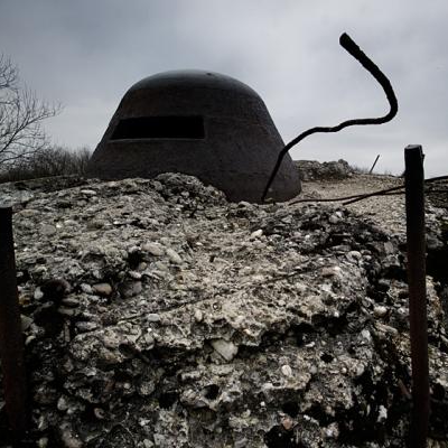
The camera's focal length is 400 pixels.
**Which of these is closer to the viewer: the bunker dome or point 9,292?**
point 9,292

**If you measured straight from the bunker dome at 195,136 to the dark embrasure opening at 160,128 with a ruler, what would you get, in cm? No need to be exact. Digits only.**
42

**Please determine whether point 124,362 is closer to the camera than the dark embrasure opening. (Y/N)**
Y

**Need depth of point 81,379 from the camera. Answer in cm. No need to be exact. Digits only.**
136

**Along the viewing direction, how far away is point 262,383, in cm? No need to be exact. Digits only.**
140

